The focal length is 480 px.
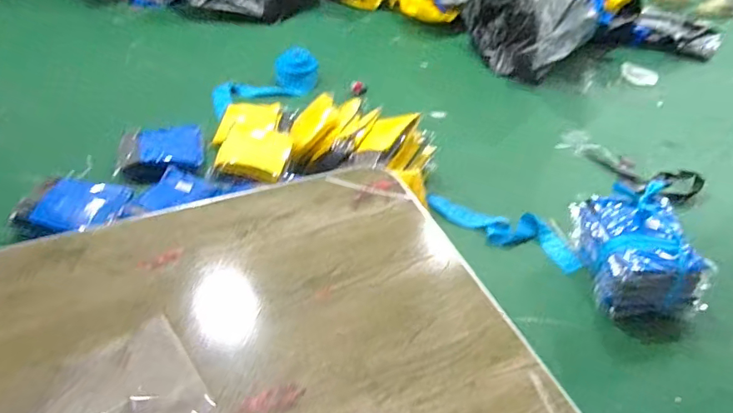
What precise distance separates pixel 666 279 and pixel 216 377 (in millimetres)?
1069

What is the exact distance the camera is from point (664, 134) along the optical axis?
6.572 ft

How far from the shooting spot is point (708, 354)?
115.8 centimetres

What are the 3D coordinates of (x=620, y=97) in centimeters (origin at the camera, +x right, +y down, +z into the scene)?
(113.2, -48.9, 213.5)

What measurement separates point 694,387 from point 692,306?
0.191 metres

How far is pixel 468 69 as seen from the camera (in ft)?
7.483

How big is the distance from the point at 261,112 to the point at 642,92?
67.92 inches

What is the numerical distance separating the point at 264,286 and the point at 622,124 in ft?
6.233

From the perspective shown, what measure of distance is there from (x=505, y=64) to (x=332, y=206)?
5.432 ft

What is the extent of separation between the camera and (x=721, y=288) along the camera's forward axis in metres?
1.286

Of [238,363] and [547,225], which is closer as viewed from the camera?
[238,363]

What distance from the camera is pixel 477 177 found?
1.758 m

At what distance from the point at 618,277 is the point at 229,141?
1096 mm

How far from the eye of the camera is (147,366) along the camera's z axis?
571mm

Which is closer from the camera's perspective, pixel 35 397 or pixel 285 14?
pixel 35 397

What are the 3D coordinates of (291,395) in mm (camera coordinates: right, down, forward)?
(-90, 225, 571)

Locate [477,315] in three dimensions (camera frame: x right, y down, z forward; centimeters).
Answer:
(15.3, 15.0, 66.0)

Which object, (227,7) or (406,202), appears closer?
(406,202)

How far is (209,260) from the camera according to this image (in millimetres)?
708

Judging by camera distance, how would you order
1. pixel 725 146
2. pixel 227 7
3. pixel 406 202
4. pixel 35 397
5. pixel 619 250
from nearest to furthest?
pixel 35 397
pixel 406 202
pixel 619 250
pixel 725 146
pixel 227 7

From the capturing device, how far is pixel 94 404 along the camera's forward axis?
1.744 feet

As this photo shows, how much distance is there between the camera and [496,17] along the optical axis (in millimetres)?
2227

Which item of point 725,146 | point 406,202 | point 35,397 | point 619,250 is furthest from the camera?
point 725,146
